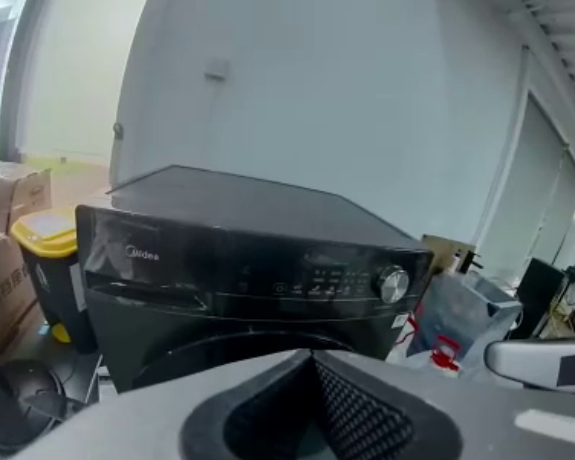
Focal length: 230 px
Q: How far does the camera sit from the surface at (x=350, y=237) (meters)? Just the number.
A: 0.352
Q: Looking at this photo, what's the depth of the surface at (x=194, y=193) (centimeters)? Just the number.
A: 40.2
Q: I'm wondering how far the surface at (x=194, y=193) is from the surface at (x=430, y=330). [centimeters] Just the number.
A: 162.7
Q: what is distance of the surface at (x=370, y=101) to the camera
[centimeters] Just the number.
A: 96.9
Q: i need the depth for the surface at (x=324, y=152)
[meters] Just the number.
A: 1.009
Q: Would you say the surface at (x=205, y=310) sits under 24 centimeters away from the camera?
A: Nope.
